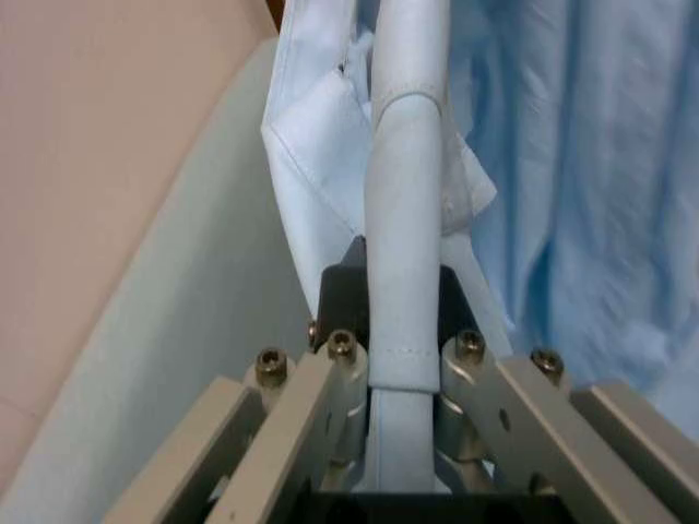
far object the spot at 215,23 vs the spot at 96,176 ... the spot at 215,23
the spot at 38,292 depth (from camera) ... 15.2 inches
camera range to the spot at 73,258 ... 16.6 inches
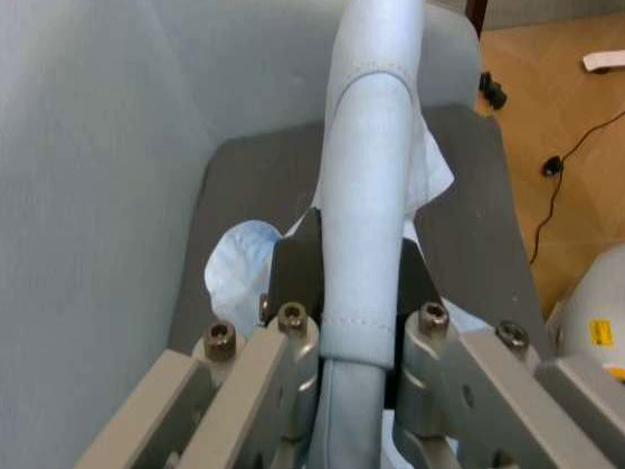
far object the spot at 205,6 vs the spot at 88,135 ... the spot at 205,6
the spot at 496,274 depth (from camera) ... 22.4 inches
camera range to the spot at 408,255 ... 4.8 inches
